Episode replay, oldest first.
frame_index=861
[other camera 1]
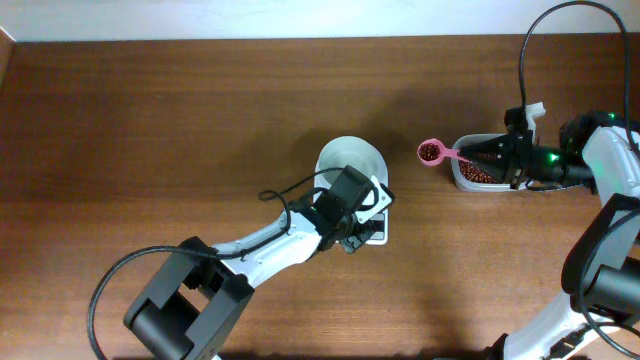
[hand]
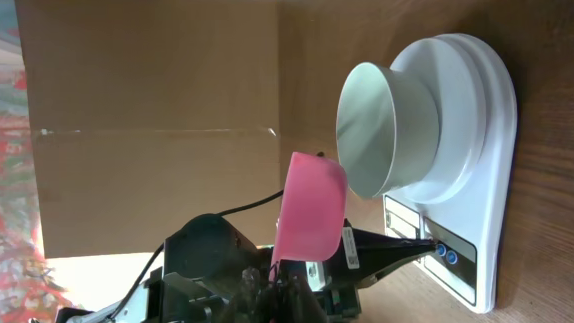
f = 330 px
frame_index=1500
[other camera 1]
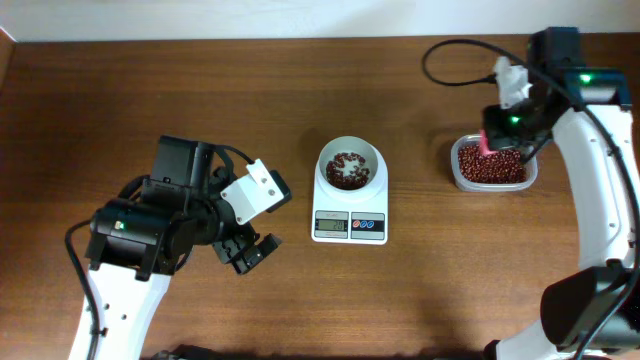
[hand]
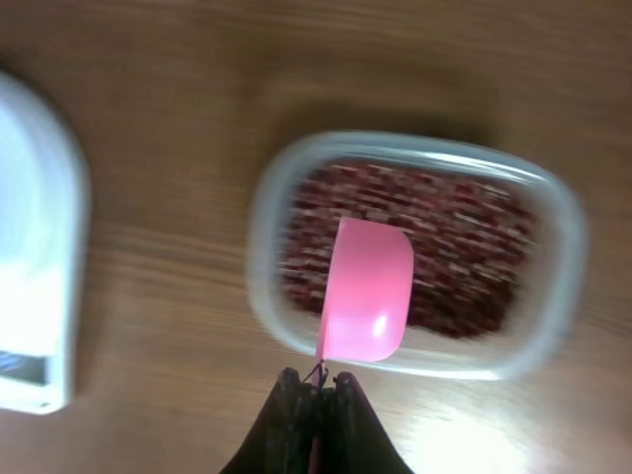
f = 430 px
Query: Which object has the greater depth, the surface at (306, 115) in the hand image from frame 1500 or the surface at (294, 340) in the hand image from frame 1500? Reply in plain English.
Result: The surface at (306, 115) in the hand image from frame 1500, I'd say.
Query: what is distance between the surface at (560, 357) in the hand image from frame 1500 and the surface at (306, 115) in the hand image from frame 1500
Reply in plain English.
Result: I get 24.2 centimeters.
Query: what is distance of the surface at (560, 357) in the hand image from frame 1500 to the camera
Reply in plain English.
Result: I'd estimate 29.3 centimeters.
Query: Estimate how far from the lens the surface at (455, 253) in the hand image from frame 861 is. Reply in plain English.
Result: It's roughly 27.6 centimeters from the lens.
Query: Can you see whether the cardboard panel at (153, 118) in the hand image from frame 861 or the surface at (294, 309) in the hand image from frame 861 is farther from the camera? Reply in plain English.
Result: The cardboard panel at (153, 118) in the hand image from frame 861 is the more distant one.
